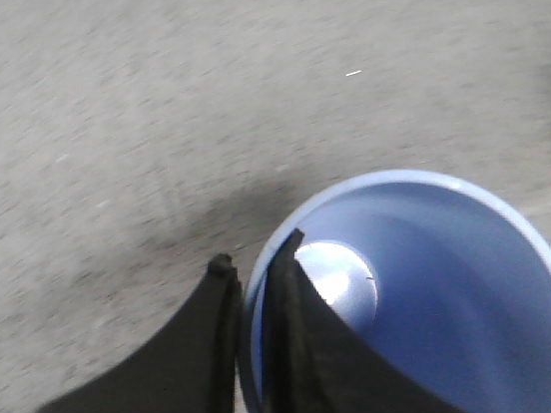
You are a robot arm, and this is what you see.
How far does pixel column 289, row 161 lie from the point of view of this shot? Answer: 11.1 in
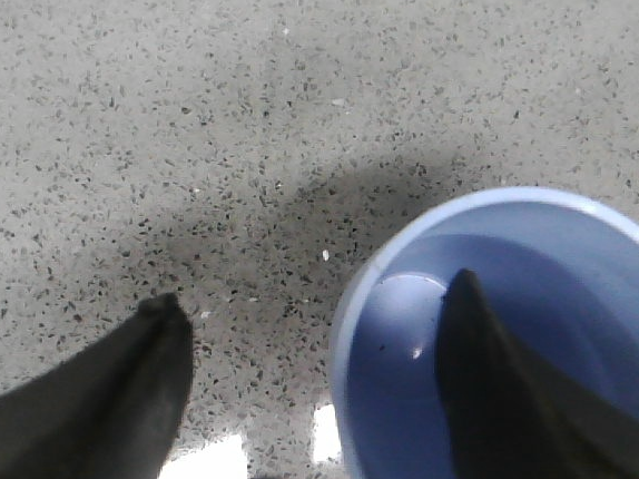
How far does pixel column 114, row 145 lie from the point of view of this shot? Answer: 8.4 in
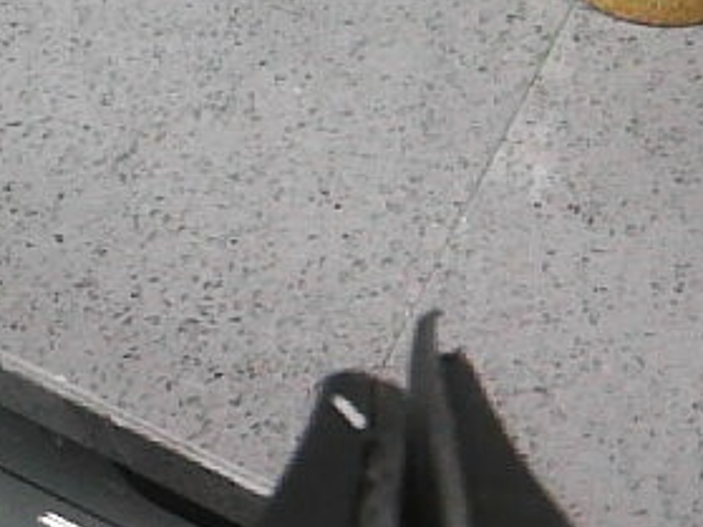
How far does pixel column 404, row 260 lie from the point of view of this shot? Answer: 14.2 in
